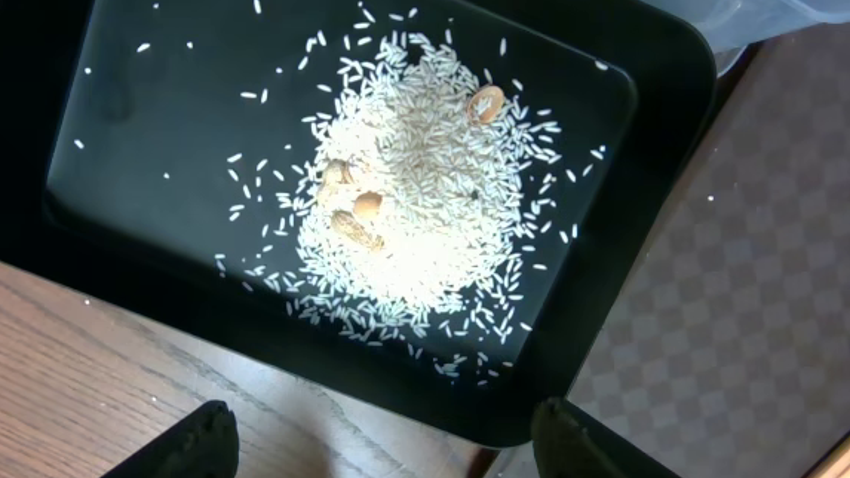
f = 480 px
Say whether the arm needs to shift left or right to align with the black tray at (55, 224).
left
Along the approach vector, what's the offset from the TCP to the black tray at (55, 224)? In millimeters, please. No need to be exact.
144
